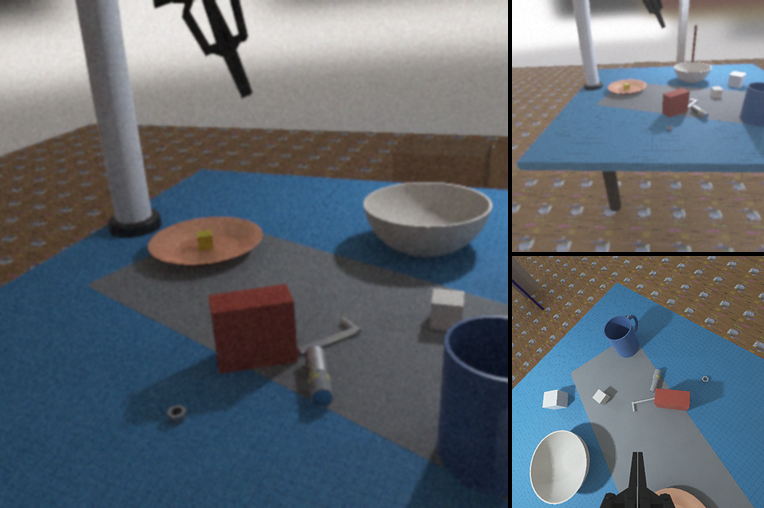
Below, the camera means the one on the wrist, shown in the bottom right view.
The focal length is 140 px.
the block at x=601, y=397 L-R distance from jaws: 11.2 cm to the left.
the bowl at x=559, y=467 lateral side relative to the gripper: Left.
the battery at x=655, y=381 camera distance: 43.4 cm.
